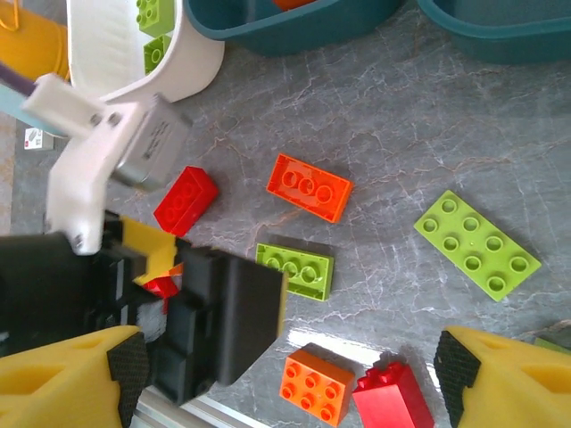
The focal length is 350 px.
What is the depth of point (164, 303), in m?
0.150
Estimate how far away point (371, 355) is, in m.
0.243
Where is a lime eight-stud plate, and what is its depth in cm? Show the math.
Position in the image: (477, 243)
Opposite edges: (457, 266), (494, 225)
Apparent span = √((494 − 457)² + (266 − 225)²) = 55 px
True span ≈ 3.1 cm
Distance from the camera = focal length × true span / apparent span = 350 × 3.1 / 55 = 19.7 cm
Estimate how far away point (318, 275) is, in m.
0.255
